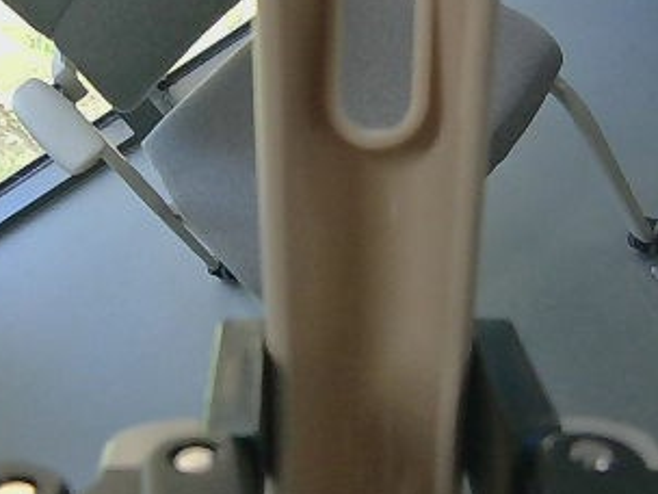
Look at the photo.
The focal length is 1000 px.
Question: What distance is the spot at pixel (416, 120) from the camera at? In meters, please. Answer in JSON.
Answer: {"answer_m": 0.133}

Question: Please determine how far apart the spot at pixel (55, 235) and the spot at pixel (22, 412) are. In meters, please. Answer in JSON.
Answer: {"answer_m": 0.419}

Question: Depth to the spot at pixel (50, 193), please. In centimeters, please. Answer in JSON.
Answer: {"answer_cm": 220.9}

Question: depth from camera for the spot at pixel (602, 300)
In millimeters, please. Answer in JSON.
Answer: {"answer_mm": 1488}

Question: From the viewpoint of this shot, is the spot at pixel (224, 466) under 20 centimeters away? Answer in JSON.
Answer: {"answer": true}

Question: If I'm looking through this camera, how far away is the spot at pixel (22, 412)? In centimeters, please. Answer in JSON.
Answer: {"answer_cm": 187.6}

